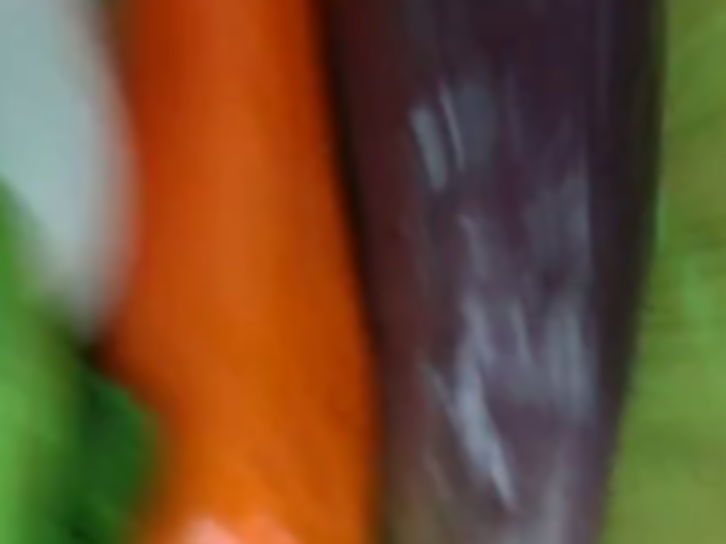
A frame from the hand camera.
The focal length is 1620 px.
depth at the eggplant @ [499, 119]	8 in.
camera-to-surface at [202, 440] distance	8 in.
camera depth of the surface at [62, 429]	7 in.
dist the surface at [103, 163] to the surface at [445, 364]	2 in.
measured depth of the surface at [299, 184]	8 in.
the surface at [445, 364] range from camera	8 in.
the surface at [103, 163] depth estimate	8 in.
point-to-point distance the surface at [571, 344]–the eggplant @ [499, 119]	1 in.
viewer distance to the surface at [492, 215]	8 in.
